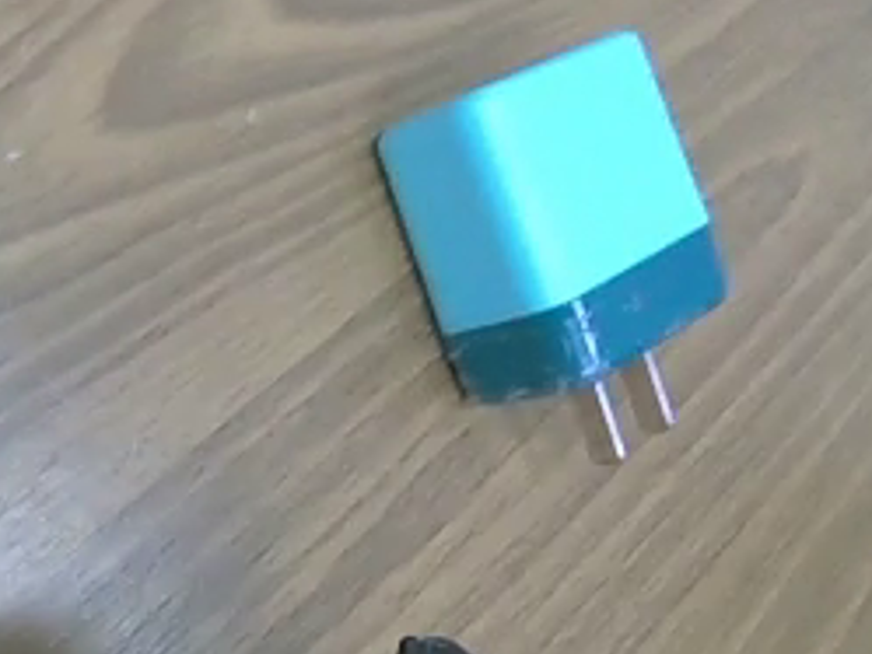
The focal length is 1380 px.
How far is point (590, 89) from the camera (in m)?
0.20
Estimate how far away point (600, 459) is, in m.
0.23
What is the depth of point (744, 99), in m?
0.26
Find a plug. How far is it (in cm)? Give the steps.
Pixel: (548, 187)
Opposite edges: (435, 313), (708, 214)
Apparent span = √((708 - 435)² + (313 - 214)²) = 290 px
Actual span ≈ 4.4 cm
Distance = focal length × actual span / apparent span = 1380 × 4.4 / 290 = 20.9 cm
